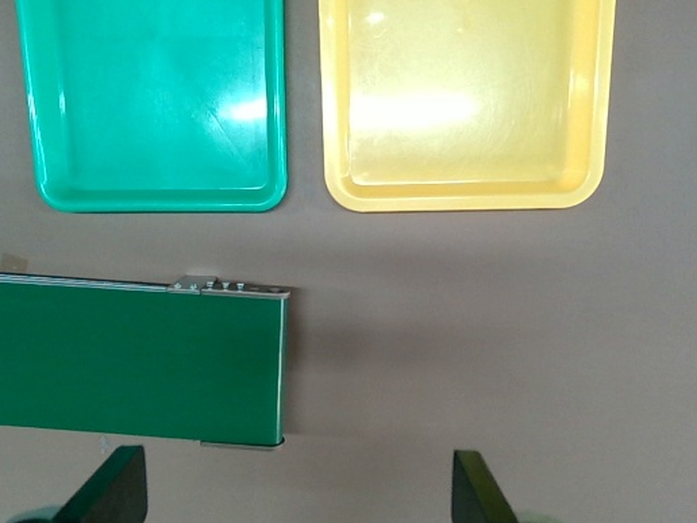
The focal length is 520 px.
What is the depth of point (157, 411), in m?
0.513
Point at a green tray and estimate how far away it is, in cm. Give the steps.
Location: (153, 43)
Opposite edges: (26, 79), (282, 79)
Size in pixels = 282 - 26 = 256 px
True size: about 24.9 cm
Depth = focal length * true size / size in pixels = 520 * 24.9 / 256 = 50.6 cm
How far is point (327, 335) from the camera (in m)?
0.563
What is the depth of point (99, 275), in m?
0.561
